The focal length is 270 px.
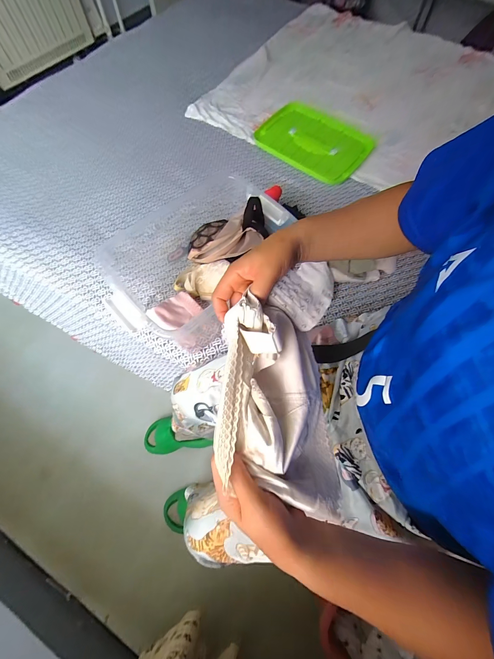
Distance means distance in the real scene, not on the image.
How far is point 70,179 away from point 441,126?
1375 millimetres

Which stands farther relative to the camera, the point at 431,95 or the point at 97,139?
the point at 431,95

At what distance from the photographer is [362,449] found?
1.341ft

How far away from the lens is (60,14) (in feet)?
4.926

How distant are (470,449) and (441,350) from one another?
0.078m

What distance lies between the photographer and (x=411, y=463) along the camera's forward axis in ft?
0.904

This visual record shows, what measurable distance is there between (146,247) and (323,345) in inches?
19.81

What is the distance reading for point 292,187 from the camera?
31.91 inches

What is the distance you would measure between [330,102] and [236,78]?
381 millimetres

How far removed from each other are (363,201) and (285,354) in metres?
0.231

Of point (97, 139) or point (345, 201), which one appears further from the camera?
point (97, 139)

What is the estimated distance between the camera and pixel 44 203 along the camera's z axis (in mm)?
750

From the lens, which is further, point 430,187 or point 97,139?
point 97,139

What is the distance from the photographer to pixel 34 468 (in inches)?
35.42

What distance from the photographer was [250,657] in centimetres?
71.5

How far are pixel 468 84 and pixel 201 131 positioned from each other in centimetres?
115.6

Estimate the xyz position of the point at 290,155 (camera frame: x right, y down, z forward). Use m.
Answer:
(0.136, -0.543, 0.843)

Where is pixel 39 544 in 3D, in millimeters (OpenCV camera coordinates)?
(-625, 645, 813)

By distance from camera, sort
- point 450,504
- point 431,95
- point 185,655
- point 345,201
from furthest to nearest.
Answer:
point 431,95, point 345,201, point 185,655, point 450,504

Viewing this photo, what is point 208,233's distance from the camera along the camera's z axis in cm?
53.3

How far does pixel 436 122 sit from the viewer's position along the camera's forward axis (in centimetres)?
106.8

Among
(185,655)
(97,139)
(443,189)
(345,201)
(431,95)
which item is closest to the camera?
(443,189)

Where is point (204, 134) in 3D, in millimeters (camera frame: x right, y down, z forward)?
(-140, -647, 897)
